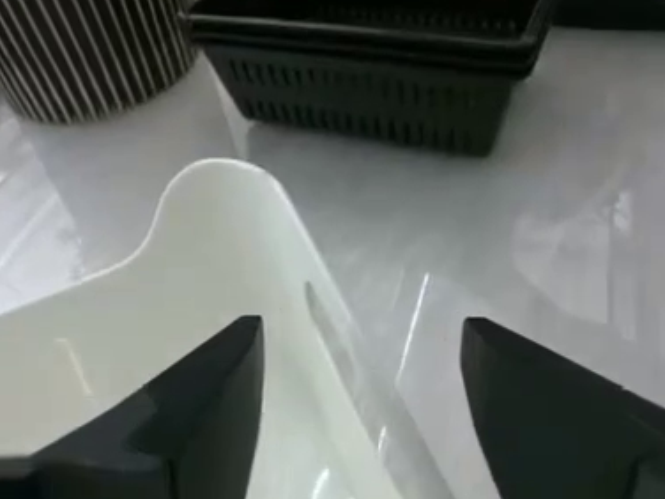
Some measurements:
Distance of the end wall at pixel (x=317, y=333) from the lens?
191 mm

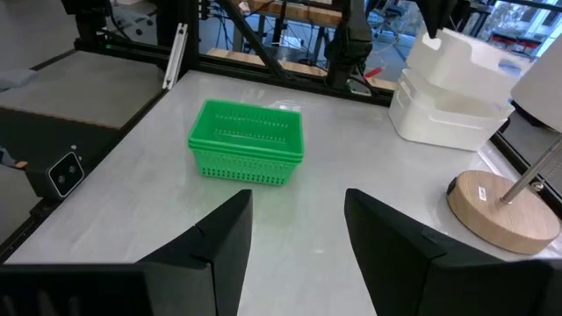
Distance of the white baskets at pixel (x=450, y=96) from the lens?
536 mm

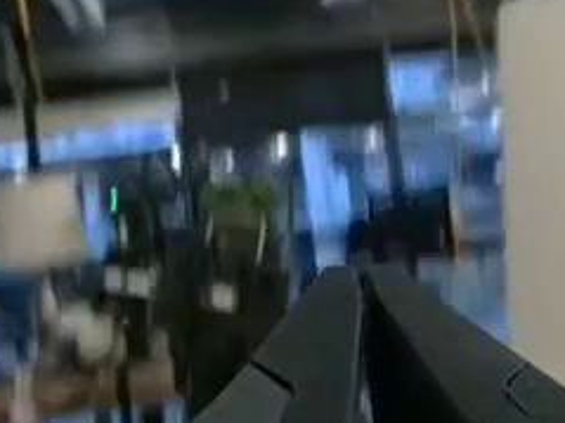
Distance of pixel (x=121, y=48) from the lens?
3301 mm

